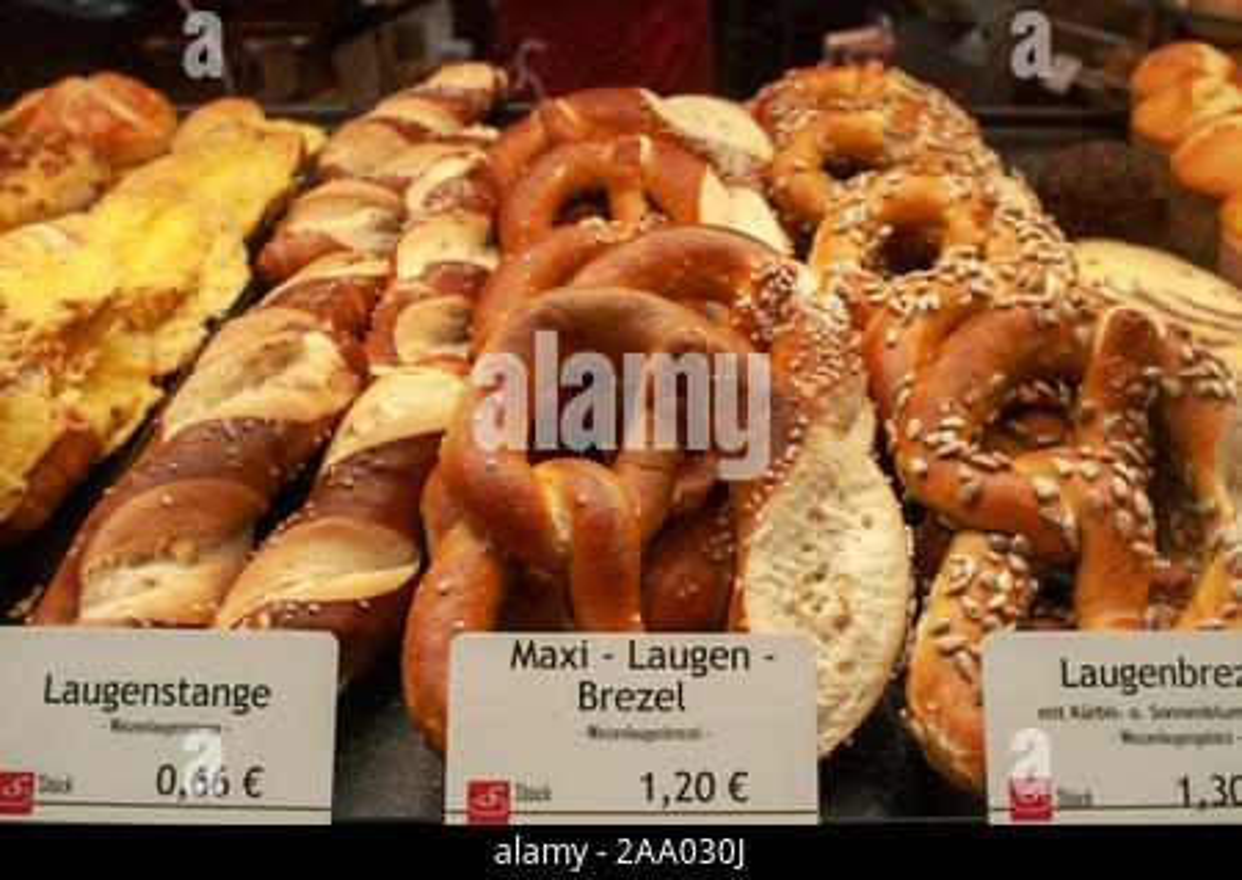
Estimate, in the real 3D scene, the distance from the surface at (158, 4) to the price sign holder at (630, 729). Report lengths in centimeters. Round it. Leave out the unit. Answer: 35
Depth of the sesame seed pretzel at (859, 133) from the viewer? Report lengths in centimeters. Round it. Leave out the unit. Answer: 74
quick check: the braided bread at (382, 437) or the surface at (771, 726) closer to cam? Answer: surface at (771, 726)
